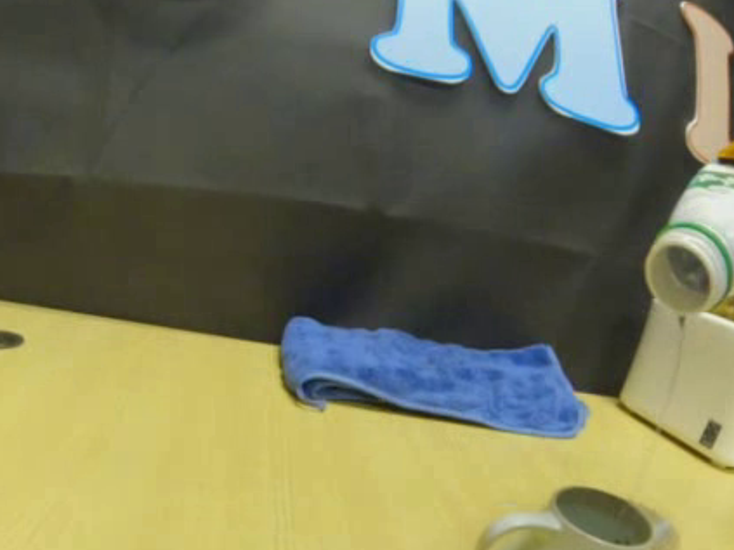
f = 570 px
Query: Give me the depth of the point at column 464, row 398. Use cm. Digits only.
Result: 56.6
Query: How far does the camera sit from the folded blue cloth at pixel column 432, row 377 (cm)? Digits only.
Result: 58.2
Query: please estimate depth for the point at column 153, row 419
Use cm. Digits only.
Result: 38.9
